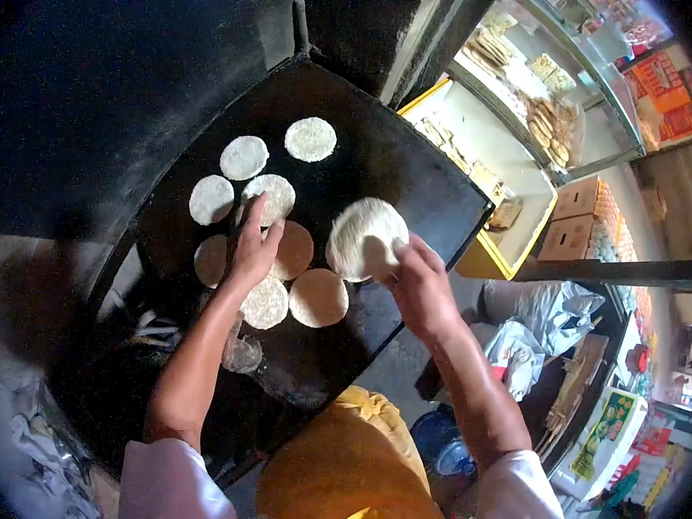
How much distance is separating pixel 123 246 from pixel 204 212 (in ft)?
0.916

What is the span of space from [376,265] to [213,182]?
1.198 feet

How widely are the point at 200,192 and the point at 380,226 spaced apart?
1.248ft

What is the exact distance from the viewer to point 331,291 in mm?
481

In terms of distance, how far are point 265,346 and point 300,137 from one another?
41.6 cm

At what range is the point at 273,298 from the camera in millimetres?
472

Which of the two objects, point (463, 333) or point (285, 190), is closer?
point (463, 333)

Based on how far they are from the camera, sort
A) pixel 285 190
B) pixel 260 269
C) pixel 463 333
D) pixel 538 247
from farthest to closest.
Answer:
pixel 538 247 > pixel 285 190 > pixel 260 269 > pixel 463 333

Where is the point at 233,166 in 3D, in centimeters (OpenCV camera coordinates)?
(-22.6, -19.0, 48.0)

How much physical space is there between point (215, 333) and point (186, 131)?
1.598ft

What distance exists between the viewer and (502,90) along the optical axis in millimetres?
648

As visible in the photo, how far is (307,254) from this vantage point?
0.481 metres

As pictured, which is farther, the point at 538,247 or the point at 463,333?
the point at 538,247

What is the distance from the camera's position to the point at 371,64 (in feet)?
1.783

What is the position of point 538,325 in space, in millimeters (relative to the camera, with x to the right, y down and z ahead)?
(781, 262, 842)

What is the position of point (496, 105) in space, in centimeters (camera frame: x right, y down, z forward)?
(50.6, -51.3, 67.1)

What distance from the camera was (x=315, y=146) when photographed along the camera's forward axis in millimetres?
493

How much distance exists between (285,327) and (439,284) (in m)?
0.302

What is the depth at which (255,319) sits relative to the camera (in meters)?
0.468

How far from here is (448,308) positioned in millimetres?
284

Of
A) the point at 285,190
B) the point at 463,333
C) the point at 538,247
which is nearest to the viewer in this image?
the point at 463,333

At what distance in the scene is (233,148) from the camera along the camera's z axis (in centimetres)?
48.3
